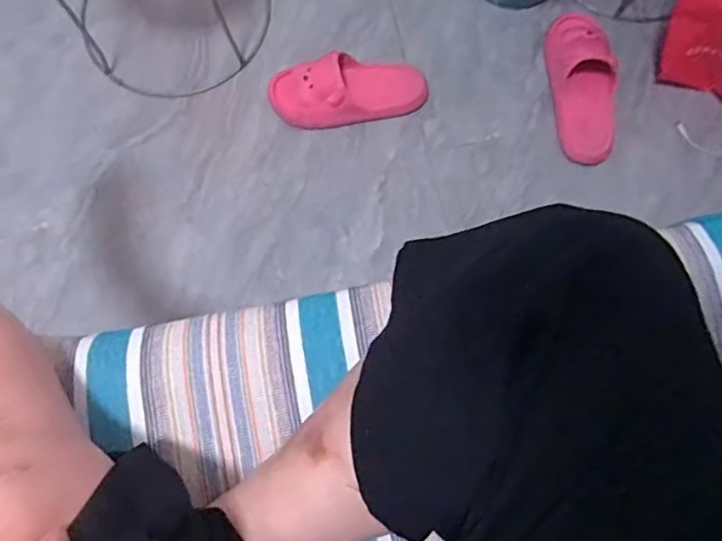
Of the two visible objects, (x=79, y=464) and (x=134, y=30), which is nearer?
(x=79, y=464)

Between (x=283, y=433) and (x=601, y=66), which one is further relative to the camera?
(x=601, y=66)

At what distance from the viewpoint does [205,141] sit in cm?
107.1

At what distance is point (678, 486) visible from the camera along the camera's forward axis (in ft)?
1.21

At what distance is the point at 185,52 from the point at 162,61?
0.05 metres

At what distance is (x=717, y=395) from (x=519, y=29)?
38.18 inches

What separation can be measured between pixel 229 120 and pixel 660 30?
2.761 feet

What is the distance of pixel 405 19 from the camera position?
1.14m

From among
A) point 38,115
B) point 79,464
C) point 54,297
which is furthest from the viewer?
point 38,115

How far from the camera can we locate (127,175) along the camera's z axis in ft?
3.40

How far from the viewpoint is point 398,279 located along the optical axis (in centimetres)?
41.8

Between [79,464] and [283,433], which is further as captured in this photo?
[283,433]

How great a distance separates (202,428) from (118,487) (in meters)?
0.09

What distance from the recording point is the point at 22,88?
109.4cm

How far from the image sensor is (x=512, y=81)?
1.08 metres

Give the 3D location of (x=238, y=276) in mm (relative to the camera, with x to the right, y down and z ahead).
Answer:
(-207, 11, 988)

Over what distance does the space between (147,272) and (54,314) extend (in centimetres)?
16.9

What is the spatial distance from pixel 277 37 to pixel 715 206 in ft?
2.85

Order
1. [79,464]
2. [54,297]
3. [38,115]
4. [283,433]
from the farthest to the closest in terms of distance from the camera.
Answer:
[38,115], [54,297], [283,433], [79,464]

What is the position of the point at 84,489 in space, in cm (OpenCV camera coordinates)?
(-15.8, 12.5, 33.2)

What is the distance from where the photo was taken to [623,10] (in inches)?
47.50

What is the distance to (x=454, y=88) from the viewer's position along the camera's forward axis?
1.08m

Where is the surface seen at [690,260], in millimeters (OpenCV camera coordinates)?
(266, -8, 471)
